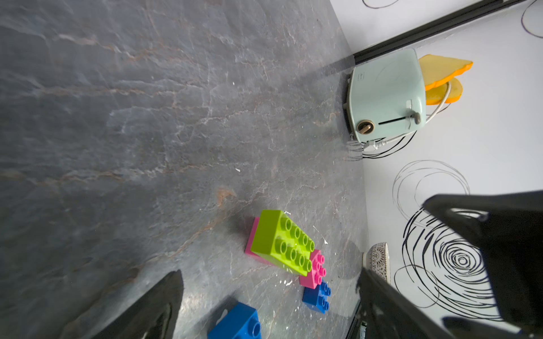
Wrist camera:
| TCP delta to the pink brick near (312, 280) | right: 0.050 m, down: 0.122 m, forward: 0.084 m |
